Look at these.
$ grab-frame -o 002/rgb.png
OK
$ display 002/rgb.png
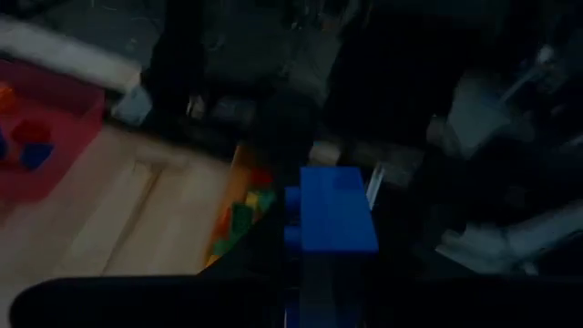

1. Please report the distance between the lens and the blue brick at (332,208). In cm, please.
roughly 8.0cm
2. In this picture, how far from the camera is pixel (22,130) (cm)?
roughly 40.8cm
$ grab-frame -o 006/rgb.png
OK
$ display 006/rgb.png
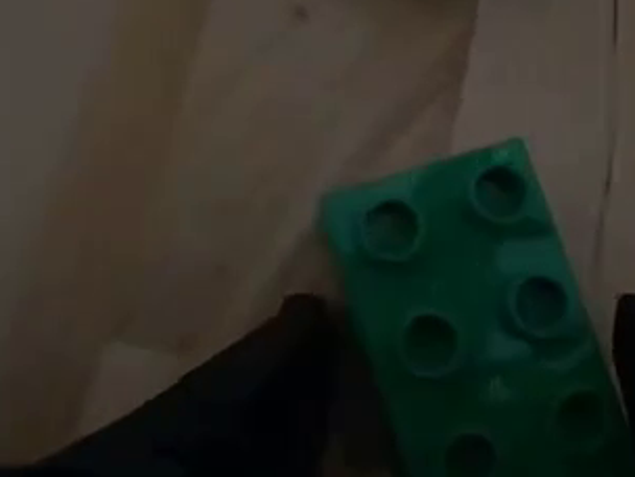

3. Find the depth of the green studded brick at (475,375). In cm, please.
roughly 9.4cm
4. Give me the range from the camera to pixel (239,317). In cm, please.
roughly 10.8cm
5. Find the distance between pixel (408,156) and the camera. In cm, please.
roughly 11.2cm
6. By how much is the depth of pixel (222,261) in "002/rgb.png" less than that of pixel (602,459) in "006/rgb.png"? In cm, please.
2.8cm
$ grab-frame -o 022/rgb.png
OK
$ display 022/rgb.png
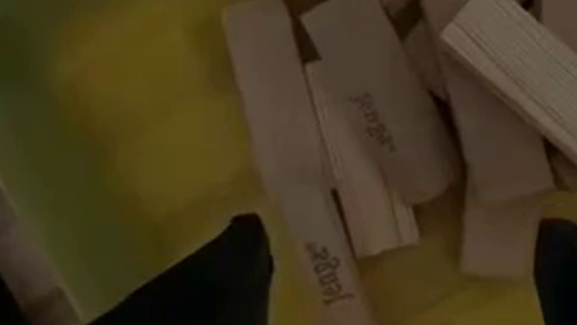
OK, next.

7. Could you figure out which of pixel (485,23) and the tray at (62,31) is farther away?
the tray at (62,31)
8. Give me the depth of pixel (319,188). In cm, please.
roughly 22.9cm
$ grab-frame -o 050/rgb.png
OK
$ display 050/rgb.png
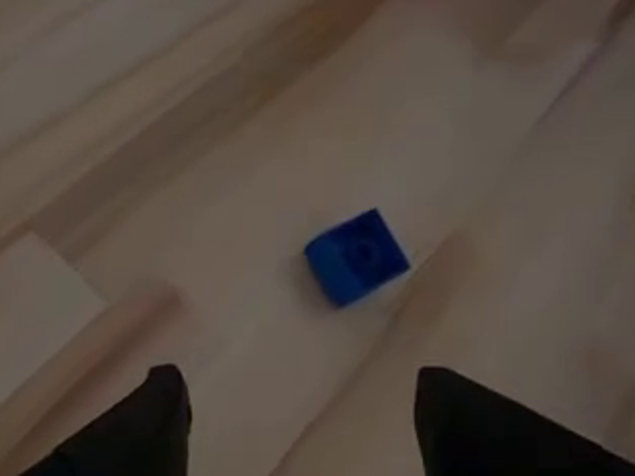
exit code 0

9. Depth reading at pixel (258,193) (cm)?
roughly 30.4cm
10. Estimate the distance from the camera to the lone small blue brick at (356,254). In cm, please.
roughly 29.1cm
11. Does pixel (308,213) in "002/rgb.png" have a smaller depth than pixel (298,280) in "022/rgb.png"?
yes
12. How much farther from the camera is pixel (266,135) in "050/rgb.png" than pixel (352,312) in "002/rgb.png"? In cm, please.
24.0cm
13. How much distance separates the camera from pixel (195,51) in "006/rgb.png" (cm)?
roughly 11.4cm
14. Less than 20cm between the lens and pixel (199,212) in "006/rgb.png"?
yes
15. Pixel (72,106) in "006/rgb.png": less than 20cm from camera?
yes
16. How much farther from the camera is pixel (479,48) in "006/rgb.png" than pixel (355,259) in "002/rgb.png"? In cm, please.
4.4cm
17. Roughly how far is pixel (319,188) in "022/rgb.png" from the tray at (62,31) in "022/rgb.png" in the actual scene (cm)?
roughly 11.6cm
